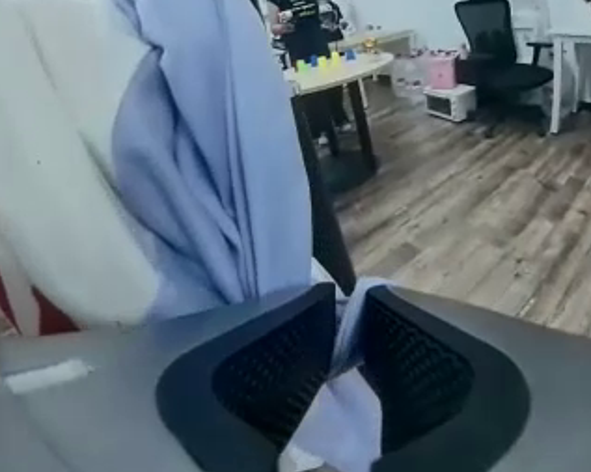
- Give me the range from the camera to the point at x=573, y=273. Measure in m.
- That's 0.798 m.
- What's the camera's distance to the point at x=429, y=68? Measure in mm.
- That's 1869 mm.
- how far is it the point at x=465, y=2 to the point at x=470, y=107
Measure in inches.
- It's about 33.9 in.
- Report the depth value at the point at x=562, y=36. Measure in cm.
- It's 92.0 cm away.
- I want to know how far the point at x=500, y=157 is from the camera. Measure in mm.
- The point at x=500, y=157 sits about 1434 mm away.
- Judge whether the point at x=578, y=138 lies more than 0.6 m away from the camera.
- Yes
